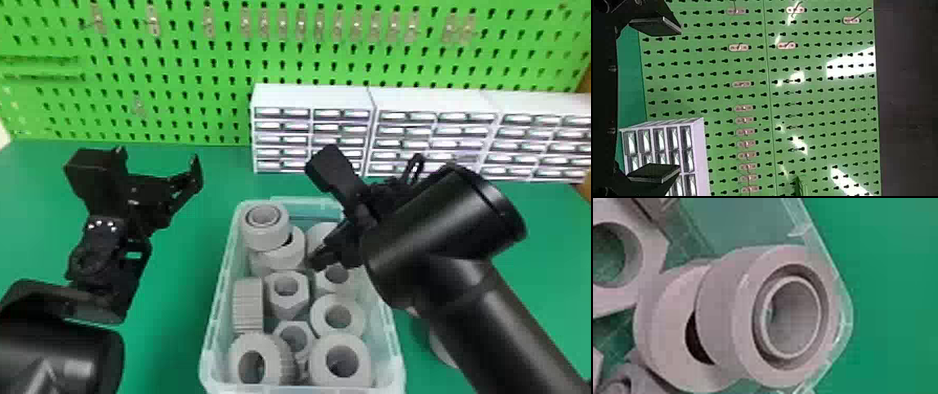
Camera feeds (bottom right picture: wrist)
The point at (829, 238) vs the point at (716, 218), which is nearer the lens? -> Pretty sure it's the point at (716, 218).
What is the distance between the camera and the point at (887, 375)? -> I'd estimate 58.2 cm.
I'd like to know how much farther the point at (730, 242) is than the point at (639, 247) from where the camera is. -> Roughly 5.1 cm farther from the camera.
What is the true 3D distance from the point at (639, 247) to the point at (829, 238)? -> 26.6 cm
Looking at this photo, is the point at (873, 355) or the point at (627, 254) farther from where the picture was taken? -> The point at (873, 355) is further away.
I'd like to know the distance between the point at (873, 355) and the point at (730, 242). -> I'd say 31.2 cm.
